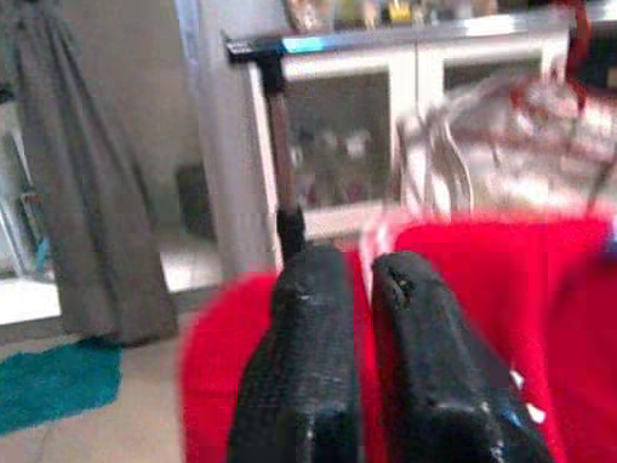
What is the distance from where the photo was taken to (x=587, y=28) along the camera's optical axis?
535mm

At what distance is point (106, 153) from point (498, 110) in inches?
37.50

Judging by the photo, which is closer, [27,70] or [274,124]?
[274,124]

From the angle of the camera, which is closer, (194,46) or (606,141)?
(606,141)

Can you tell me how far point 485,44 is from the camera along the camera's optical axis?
1065 mm

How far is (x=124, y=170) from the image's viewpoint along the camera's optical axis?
125.7 cm

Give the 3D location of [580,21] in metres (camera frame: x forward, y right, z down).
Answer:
(0.524, 0.292, -0.226)

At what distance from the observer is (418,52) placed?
3.453 feet

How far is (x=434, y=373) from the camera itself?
61 mm

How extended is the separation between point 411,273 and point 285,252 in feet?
1.672

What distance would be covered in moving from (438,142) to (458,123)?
0.120 ft

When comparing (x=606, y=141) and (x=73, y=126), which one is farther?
(x=73, y=126)

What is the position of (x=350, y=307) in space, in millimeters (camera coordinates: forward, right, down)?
(73, 6, 11)

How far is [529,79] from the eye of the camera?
58.6 cm

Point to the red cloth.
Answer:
(496, 307)

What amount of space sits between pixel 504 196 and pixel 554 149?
0.087m

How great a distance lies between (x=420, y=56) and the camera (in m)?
1.055

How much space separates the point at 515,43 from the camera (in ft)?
3.514
